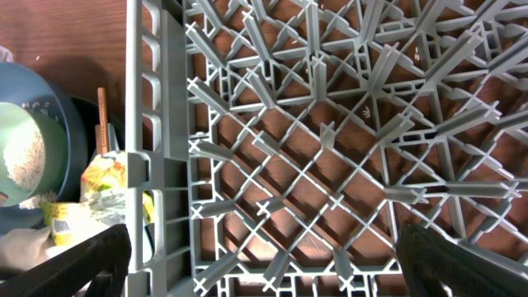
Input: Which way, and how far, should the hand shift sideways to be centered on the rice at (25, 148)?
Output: left: 0.287 m
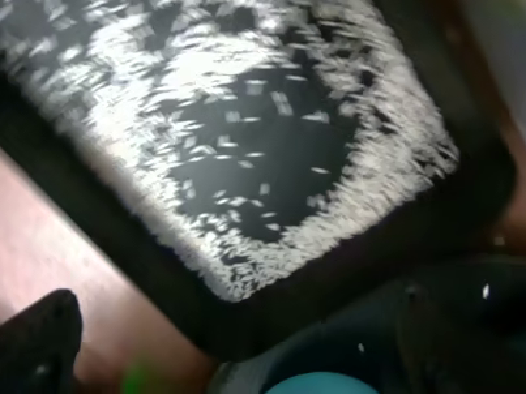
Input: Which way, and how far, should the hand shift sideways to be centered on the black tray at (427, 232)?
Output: right: 0.099 m
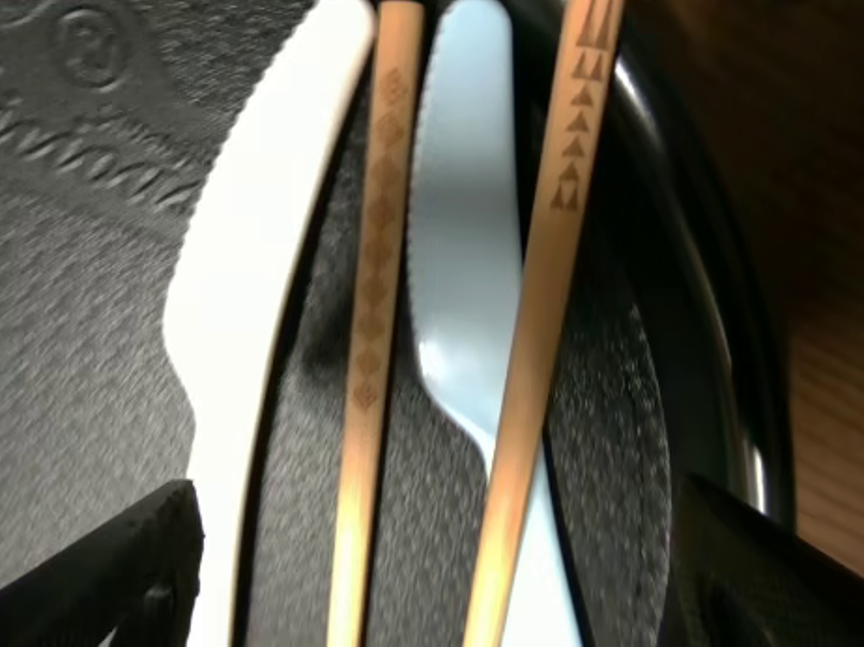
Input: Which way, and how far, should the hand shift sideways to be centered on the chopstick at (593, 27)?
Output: right: 0.022 m
